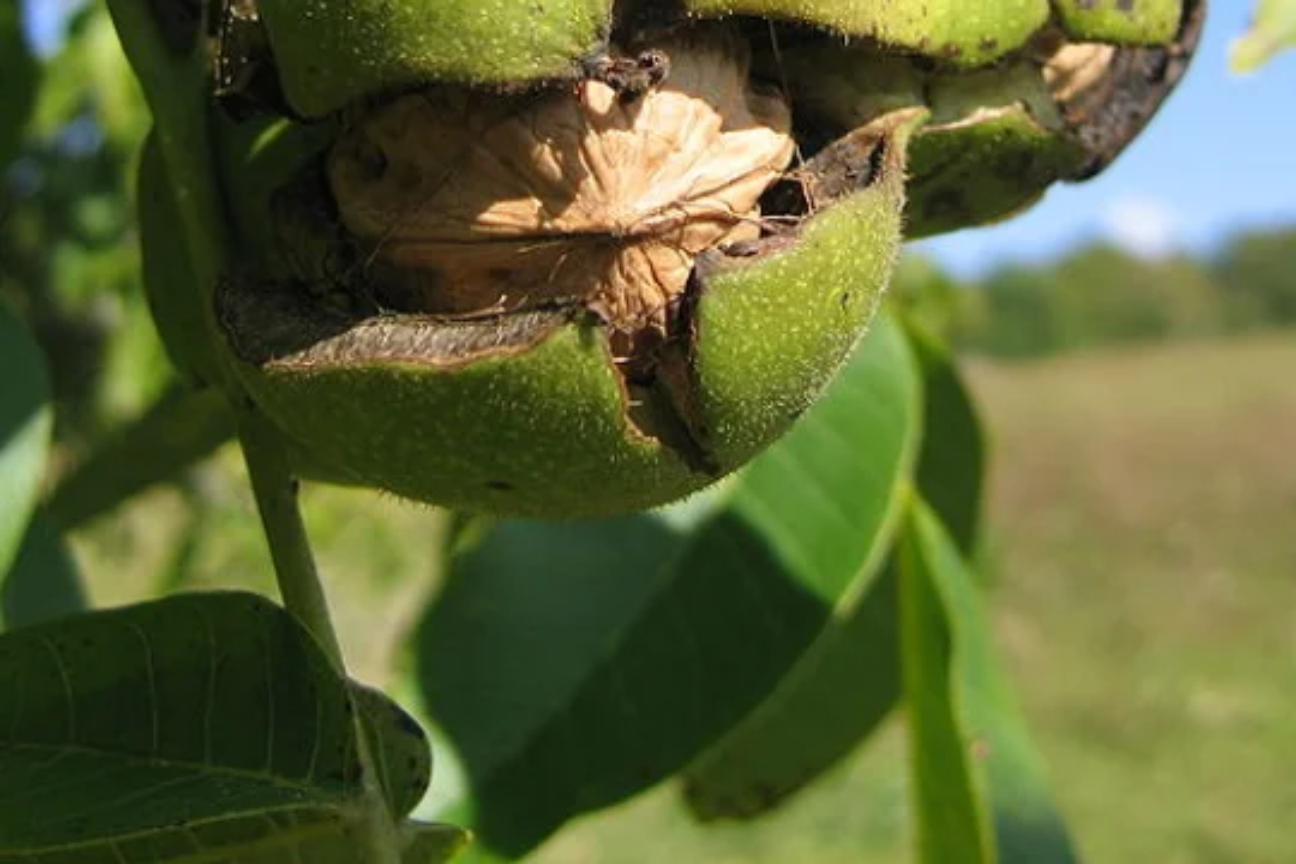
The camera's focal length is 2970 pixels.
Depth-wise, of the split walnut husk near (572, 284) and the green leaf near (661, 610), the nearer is the split walnut husk.
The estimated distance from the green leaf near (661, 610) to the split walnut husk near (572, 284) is 8 cm.
